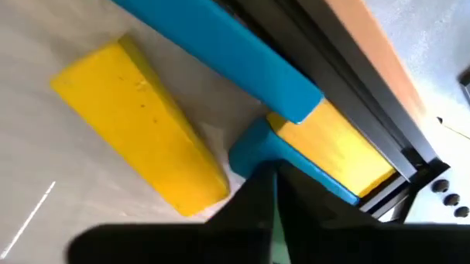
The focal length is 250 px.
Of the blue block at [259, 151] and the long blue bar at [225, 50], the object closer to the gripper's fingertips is the blue block.
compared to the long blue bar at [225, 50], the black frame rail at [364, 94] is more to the right in this shot.
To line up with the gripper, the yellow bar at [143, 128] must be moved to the right in this image.
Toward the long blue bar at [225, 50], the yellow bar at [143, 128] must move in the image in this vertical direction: up.
